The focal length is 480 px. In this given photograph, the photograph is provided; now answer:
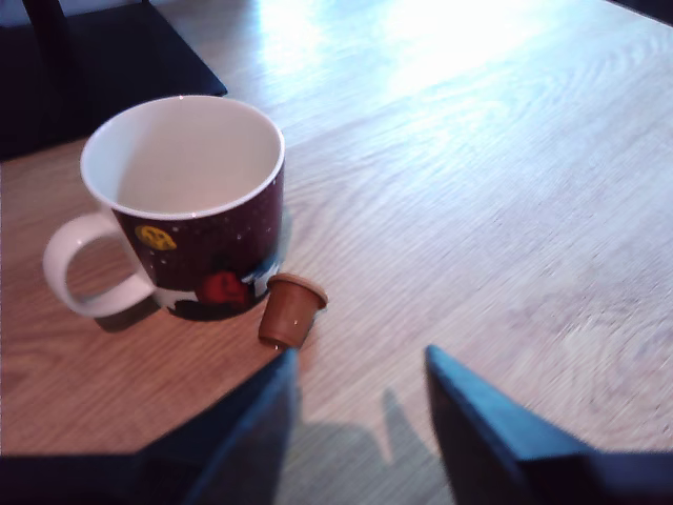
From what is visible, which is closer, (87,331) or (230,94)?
(87,331)

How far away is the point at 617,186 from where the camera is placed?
0.315 meters

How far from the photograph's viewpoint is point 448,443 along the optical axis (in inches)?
4.38

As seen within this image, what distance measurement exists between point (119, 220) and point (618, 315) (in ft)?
0.782

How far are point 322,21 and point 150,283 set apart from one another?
1.195 ft

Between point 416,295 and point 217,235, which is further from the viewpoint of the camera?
point 416,295

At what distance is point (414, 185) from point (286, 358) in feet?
0.686

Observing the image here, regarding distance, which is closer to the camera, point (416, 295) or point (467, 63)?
point (416, 295)

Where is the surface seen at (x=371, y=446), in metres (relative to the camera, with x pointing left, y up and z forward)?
(-0.015, -0.079, 0.196)

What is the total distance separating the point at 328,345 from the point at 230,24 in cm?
36.6

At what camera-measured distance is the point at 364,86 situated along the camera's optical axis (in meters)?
0.391

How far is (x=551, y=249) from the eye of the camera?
0.274 meters

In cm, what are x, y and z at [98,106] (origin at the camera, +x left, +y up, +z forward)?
(17.1, 10.6, 34.8)

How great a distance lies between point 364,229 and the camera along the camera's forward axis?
0.921 ft

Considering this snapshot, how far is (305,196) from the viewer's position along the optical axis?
0.980 feet

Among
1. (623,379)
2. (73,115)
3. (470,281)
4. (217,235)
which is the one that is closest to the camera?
(217,235)

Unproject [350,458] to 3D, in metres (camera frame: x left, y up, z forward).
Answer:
(-0.006, -0.083, 0.193)

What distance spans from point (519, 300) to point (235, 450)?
199 mm

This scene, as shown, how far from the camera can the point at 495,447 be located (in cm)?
8.3

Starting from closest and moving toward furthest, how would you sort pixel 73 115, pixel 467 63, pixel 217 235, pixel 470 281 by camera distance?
pixel 217 235 < pixel 470 281 < pixel 73 115 < pixel 467 63

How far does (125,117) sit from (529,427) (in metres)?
0.203

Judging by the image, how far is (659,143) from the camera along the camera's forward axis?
0.350m

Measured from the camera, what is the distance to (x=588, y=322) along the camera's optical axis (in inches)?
9.50
